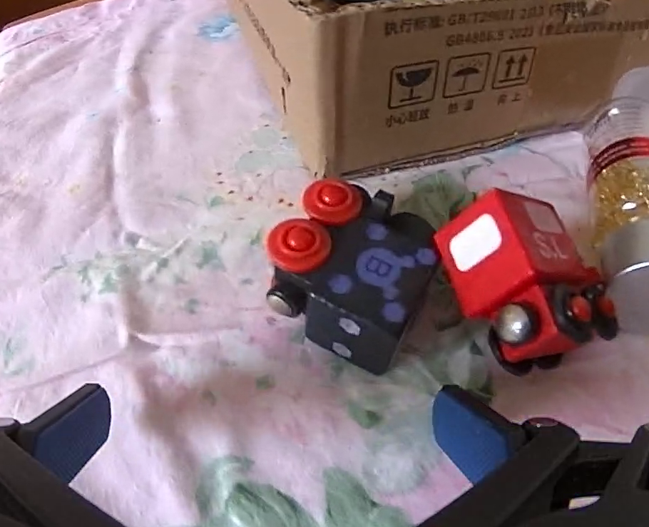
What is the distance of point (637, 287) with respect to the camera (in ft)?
0.498

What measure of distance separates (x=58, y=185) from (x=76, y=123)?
0.047m

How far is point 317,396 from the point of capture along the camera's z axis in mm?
159

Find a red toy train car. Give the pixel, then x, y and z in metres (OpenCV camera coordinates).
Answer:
(521, 272), at (0.053, 0.002, 0.136)

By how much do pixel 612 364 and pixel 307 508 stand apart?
0.375 ft

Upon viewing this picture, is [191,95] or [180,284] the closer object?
[180,284]

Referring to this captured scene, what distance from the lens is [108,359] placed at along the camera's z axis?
0.164m

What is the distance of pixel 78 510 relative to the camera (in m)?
0.064

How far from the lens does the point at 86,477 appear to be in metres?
0.140

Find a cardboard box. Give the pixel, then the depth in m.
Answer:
(492, 65), 0.191 m

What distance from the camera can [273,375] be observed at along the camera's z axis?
6.43 inches

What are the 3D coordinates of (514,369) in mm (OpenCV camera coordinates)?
(57, 31, 150)

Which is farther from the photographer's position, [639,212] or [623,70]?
[623,70]

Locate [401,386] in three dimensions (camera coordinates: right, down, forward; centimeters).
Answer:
(2.4, 3.8, 16.1)

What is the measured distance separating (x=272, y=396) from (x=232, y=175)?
3.99 inches

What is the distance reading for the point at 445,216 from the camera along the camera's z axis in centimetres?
20.2

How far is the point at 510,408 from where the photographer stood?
156 millimetres

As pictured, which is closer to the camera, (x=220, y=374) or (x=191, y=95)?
(x=220, y=374)

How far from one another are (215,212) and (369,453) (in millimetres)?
110
